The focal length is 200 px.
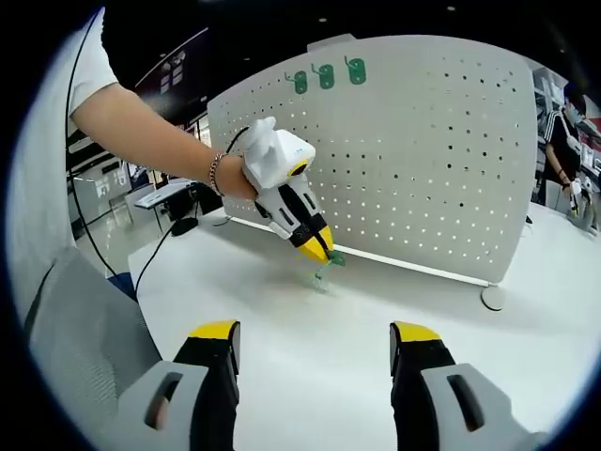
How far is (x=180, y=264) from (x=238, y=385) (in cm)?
32.6

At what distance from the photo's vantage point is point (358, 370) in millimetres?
170

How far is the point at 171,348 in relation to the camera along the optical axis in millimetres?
188

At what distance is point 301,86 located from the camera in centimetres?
27.5

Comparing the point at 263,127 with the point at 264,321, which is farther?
the point at 264,321

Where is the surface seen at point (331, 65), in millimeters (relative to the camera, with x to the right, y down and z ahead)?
(30, -260, 230)

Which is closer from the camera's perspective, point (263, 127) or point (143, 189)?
point (263, 127)

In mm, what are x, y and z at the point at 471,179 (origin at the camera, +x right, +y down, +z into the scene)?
(215, -69, 198)

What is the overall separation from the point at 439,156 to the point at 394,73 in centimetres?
13.1

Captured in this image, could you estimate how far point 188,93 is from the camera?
50.7 centimetres

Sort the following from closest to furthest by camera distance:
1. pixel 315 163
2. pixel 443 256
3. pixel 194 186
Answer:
pixel 443 256 → pixel 315 163 → pixel 194 186

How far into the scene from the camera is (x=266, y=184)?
0.718 ft

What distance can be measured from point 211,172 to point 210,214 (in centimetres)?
47.0

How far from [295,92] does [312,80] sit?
41 mm

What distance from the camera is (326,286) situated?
0.300m

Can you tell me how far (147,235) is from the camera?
6.747 ft

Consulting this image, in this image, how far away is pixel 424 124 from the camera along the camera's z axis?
0.206 metres
